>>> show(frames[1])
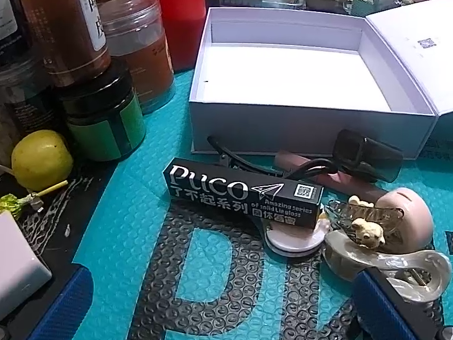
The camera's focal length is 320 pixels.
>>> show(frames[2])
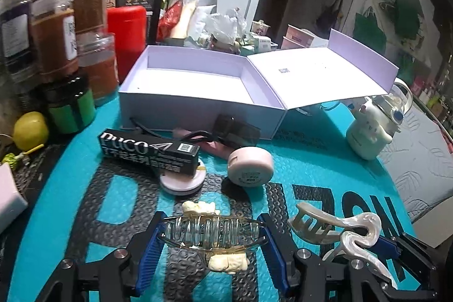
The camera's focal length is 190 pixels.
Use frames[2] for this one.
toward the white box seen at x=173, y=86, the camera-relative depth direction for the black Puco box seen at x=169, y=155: farther
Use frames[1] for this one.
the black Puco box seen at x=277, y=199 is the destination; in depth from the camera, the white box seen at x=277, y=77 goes closer
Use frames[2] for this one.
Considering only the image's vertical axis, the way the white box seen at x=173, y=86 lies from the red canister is down.
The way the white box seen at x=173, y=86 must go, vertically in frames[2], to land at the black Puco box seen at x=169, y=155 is down.
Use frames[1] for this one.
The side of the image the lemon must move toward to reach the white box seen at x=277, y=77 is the right.
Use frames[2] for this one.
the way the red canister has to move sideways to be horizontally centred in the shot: right.
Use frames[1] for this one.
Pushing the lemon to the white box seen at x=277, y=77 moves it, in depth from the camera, farther
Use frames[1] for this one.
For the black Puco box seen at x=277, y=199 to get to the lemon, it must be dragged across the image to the left.
